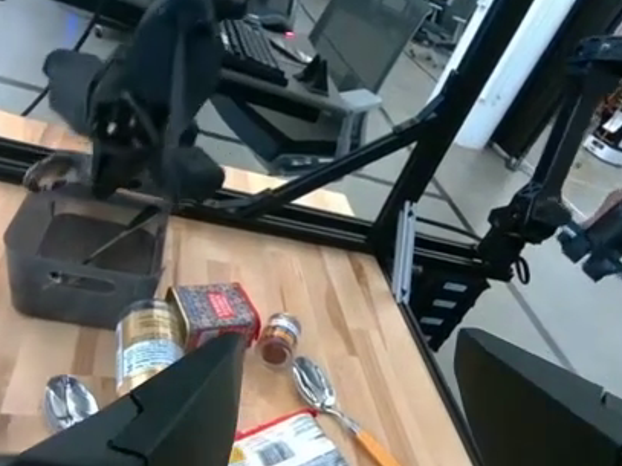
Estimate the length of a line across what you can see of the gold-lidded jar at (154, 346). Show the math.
True span ≈ 5.6 cm
Edges: (116, 346), (182, 346)
Span in pixels = 182 − 116 = 66 px
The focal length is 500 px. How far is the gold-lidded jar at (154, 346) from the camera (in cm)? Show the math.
Distance = focal length × true span / span in pixels = 500 × 5.6 / 66 = 42.4 cm
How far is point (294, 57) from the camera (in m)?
1.299
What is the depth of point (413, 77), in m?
4.804
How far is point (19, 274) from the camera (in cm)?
43.4
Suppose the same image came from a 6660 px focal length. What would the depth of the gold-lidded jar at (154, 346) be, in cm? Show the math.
Distance = focal length × true span / span in pixels = 6660 × 5.6 / 66 = 565.1 cm
